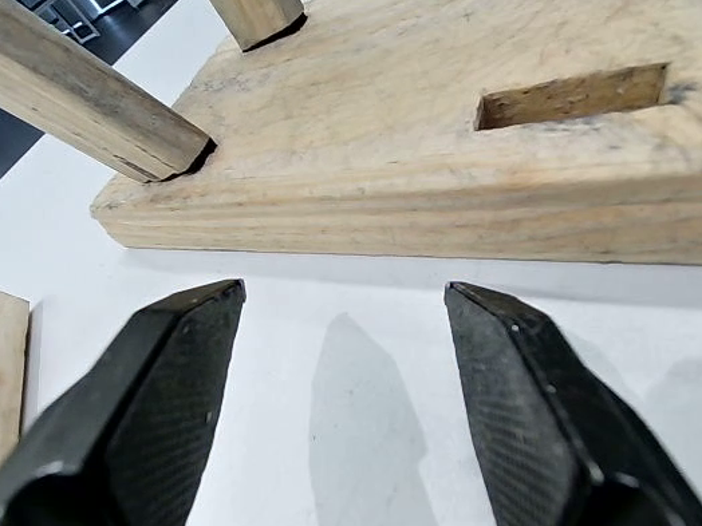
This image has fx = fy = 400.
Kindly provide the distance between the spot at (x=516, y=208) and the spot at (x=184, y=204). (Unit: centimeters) Approximately 11.7cm.
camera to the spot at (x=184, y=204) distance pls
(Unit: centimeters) Approximately 15.3cm.
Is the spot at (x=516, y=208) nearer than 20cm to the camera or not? yes
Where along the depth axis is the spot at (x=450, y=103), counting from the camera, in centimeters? 11.0cm from the camera.
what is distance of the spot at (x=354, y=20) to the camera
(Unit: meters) Somewhere near 0.180m.
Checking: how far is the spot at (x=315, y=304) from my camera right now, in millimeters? Around 133mm.
